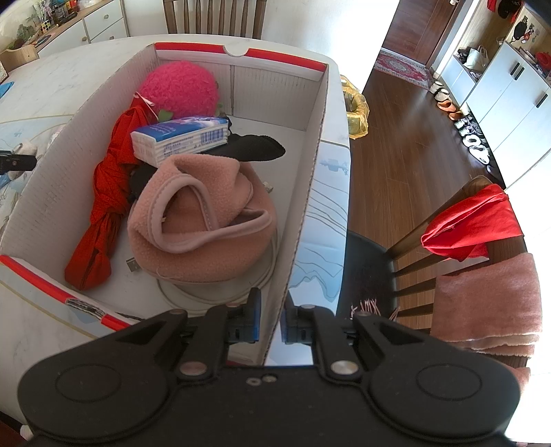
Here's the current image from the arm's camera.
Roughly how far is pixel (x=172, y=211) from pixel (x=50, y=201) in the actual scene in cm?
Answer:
Pixel (x=172, y=211) and pixel (x=50, y=201) sit about 12.5 centimeters from each other.
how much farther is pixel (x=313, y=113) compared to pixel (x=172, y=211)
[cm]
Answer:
The depth of pixel (x=313, y=113) minus the depth of pixel (x=172, y=211) comes out to 10.0 centimeters.
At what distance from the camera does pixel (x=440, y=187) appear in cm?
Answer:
Pixel (x=440, y=187) lies at roughly 129.4 centimeters from the camera.
